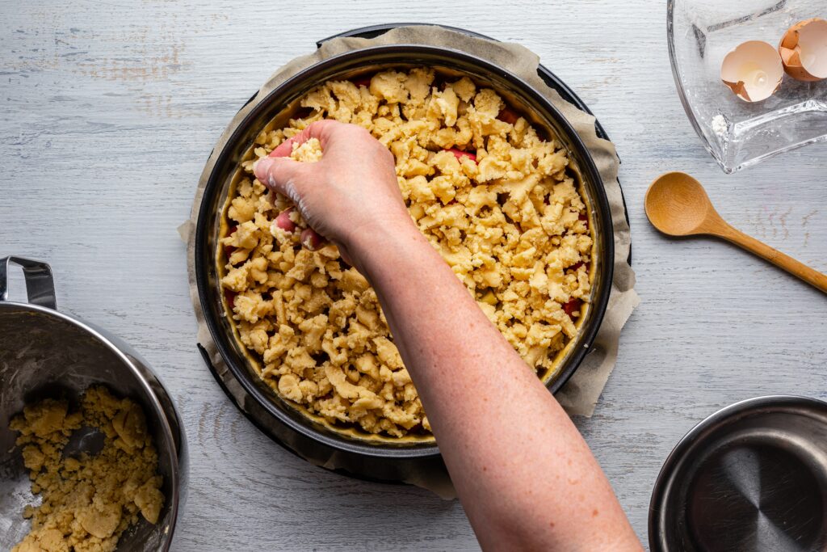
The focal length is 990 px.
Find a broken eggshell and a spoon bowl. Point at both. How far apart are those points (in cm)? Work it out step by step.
Broken eggshell: at (753, 70), depth ≈ 68.9 cm
Spoon bowl: at (678, 204), depth ≈ 68.5 cm
Gap in the image plane ≈ 10.8 cm
Depth gap = 68.9 - 68.5 = 0.4 cm
Total distance = sqrt(gap in the image plane^2 + depth gap^2) = sqrt(10.8^2 + 0.4^2) = 10.8 cm
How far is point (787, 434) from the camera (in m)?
0.687
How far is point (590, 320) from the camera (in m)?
0.623
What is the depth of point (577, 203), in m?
0.636
